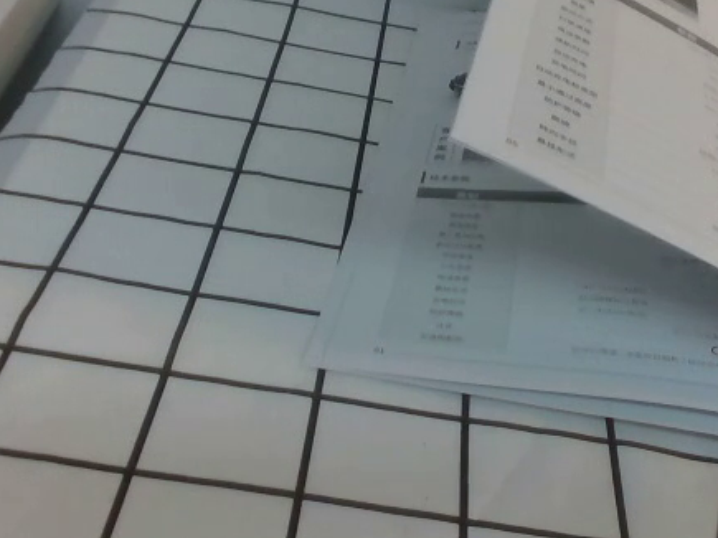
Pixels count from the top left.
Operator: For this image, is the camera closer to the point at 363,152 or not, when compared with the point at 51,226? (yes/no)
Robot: No.
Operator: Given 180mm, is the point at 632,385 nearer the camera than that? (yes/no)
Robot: No.
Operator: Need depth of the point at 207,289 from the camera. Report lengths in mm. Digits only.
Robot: 349
